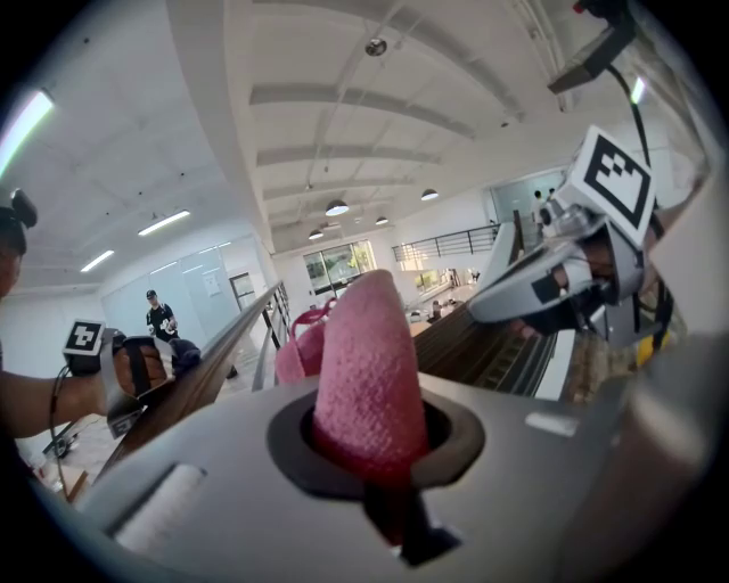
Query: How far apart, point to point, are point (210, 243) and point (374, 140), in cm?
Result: 473.1
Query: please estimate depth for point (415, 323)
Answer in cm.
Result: 618.1
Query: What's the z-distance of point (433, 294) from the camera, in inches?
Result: 357.2
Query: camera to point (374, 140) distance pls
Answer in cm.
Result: 337.8
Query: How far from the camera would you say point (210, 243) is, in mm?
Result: 3347
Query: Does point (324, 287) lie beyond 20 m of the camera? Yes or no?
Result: no
